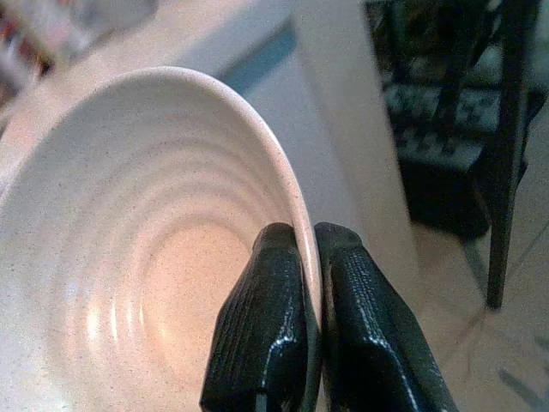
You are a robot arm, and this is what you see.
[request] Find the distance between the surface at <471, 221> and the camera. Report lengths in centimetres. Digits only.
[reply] 85.5
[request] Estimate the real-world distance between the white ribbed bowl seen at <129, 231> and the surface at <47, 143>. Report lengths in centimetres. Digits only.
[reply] 4.9
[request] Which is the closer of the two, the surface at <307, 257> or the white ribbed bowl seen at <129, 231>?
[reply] surface at <307, 257>
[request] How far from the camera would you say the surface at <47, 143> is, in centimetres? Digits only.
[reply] 14.2
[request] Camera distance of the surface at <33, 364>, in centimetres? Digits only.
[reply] 14.7
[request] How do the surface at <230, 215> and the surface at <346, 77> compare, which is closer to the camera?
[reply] surface at <230, 215>
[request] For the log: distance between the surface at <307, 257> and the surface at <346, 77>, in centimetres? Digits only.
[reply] 36.7
